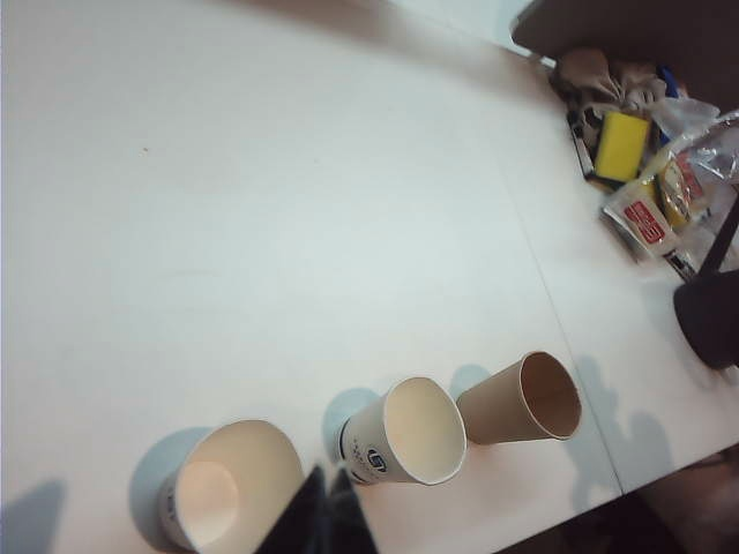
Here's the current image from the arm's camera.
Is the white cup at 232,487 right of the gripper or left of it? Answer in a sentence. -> Measured against the claw, the white cup at 232,487 lies left.
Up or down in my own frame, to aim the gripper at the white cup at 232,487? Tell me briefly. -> It's down in the gripper's frame.
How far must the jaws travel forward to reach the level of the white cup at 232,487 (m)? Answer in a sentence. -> In the pointing direction, the distance still to close between the jaws and the white cup at 232,487 is 0.182m.
